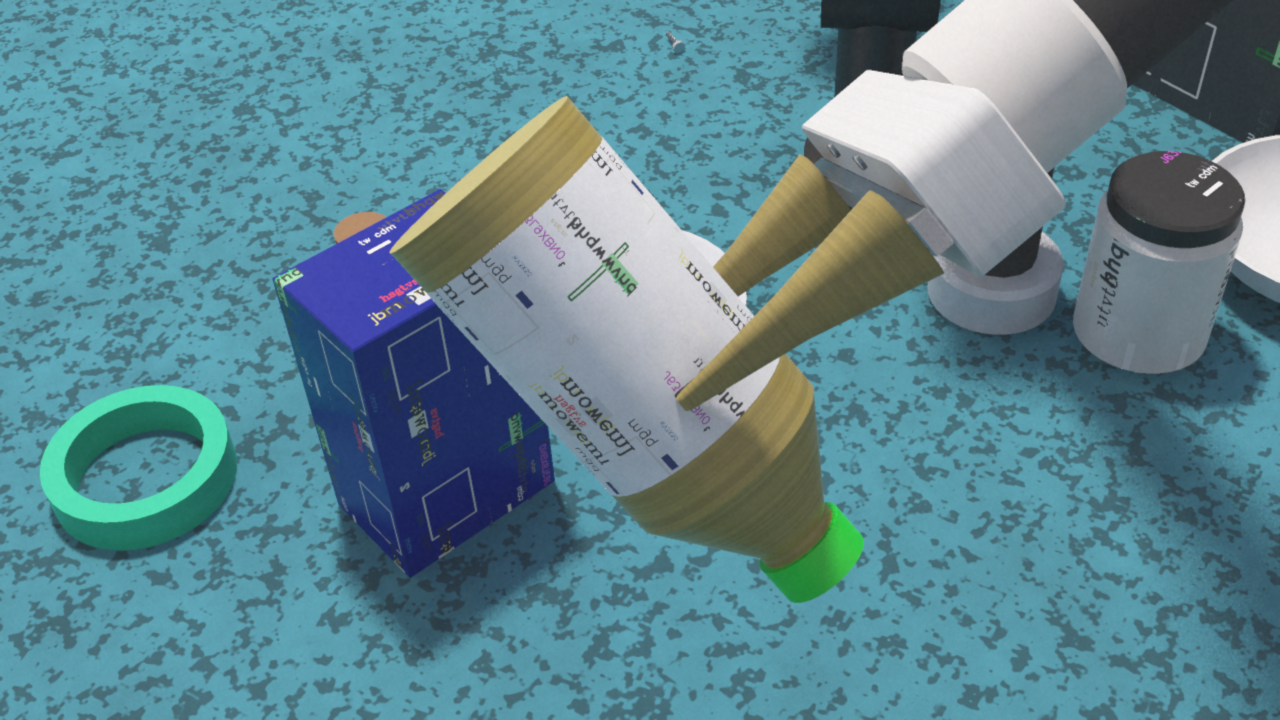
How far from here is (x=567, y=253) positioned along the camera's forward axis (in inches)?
15.08

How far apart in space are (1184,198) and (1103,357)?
10.8 cm

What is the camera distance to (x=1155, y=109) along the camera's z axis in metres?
1.030

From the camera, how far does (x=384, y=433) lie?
0.688 metres

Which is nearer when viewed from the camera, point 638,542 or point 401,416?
point 401,416

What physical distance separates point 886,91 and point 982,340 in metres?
0.473

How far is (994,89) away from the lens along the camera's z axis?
0.390 metres

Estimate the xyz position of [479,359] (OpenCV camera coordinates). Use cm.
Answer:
(-7.8, 0.0, 70.7)

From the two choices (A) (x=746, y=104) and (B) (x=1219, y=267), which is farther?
(A) (x=746, y=104)

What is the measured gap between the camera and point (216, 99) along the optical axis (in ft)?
3.577

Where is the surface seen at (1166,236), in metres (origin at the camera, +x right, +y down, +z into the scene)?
(0.280, -0.066, 0.772)

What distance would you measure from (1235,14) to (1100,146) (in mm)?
119

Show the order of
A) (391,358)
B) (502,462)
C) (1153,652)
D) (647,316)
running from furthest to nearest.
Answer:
(502,462), (1153,652), (391,358), (647,316)

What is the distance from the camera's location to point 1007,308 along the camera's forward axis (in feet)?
2.799

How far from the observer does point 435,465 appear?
0.726 m

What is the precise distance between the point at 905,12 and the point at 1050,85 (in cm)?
48.2

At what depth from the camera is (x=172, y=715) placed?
0.708 meters

